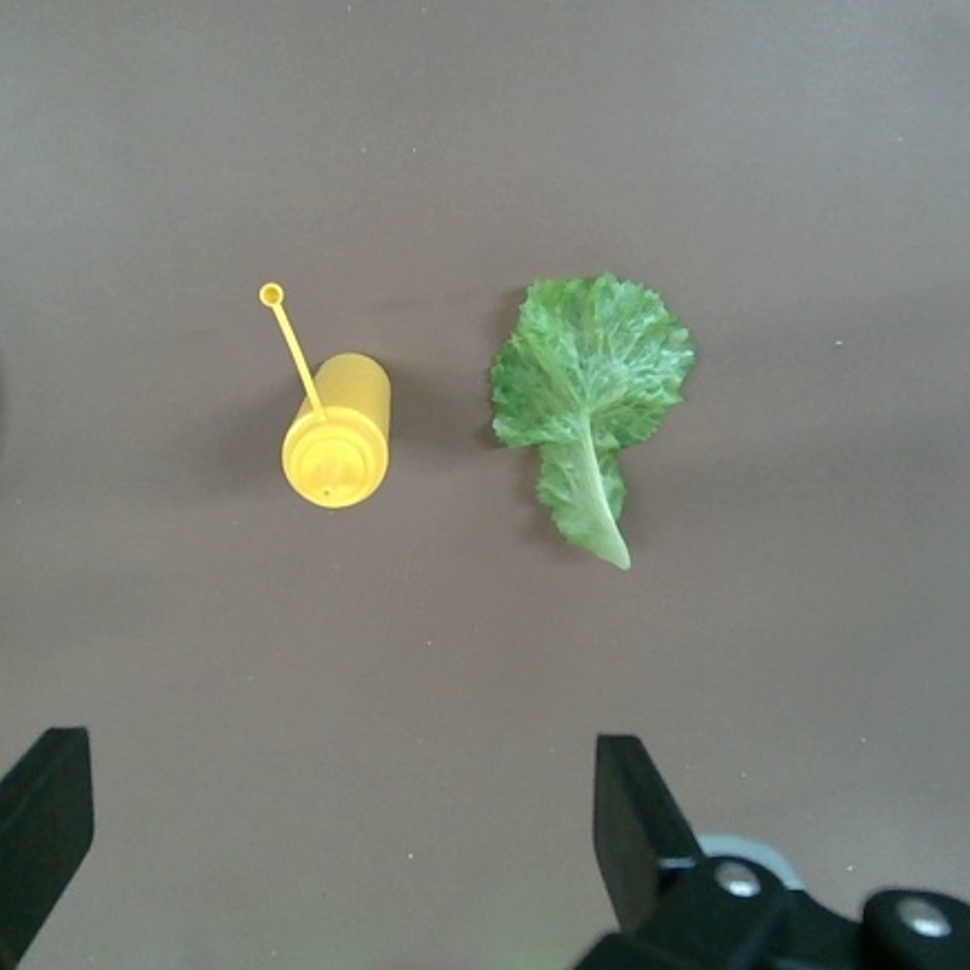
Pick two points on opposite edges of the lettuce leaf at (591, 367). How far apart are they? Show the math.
Real span ≈ 14.0 cm
Edges: (547, 506), (620, 280)
Span in the image = sqrt((620 - 547)^2 + (506 - 280)^2) = 237 px
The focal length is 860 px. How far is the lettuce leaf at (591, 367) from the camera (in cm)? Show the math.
Distance = focal length * real span / span in the image = 860 * 14.0 / 237 = 50.8 cm
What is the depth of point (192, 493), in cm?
53.8
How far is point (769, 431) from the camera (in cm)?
53.0
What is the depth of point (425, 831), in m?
0.606
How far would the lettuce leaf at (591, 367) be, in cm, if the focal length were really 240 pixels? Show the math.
Distance = focal length * real span / span in the image = 240 * 14.0 / 237 = 14.2 cm
